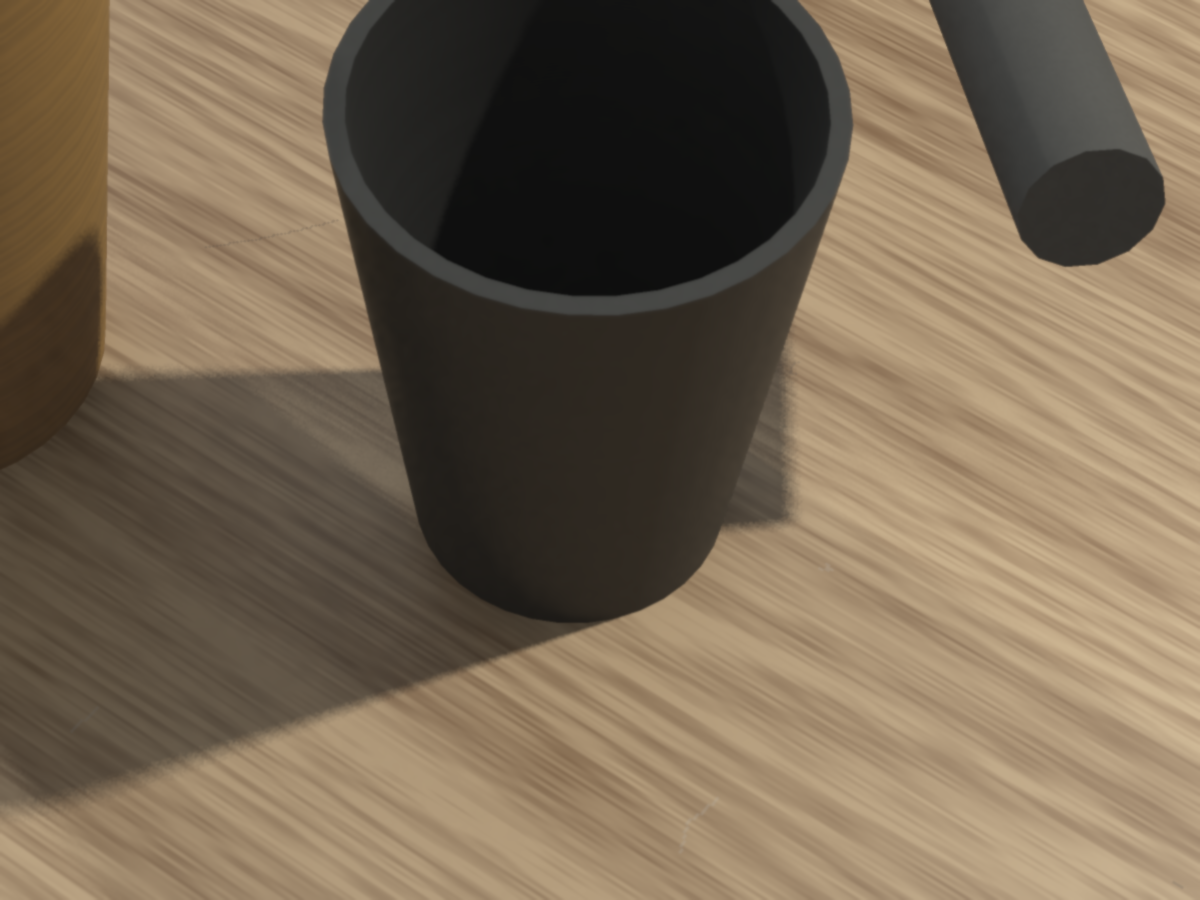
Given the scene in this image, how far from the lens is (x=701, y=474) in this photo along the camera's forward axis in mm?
414

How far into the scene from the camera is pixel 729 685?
43.9 centimetres

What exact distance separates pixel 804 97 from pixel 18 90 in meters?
0.107

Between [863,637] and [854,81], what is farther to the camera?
[854,81]

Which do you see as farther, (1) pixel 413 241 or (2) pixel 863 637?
(2) pixel 863 637

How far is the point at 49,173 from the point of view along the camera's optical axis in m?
0.406

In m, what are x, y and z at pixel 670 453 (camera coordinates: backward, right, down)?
(-0.402, 0.010, 0.000)

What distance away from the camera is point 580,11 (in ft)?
1.357

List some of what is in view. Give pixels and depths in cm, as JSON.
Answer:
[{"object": "cup", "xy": [581, 197], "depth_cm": 44.0}]

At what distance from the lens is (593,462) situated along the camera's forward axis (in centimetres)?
39.8

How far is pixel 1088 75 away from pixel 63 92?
0.147 m

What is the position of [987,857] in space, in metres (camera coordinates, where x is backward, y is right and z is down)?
(-0.423, 0.057, 0.060)

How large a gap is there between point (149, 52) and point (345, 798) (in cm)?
15.6

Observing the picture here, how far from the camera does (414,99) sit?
1.344 feet

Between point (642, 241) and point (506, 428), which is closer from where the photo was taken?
point (506, 428)

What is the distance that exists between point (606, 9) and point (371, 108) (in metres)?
0.040

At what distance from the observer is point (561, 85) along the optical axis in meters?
0.424

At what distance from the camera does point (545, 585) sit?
43.3cm
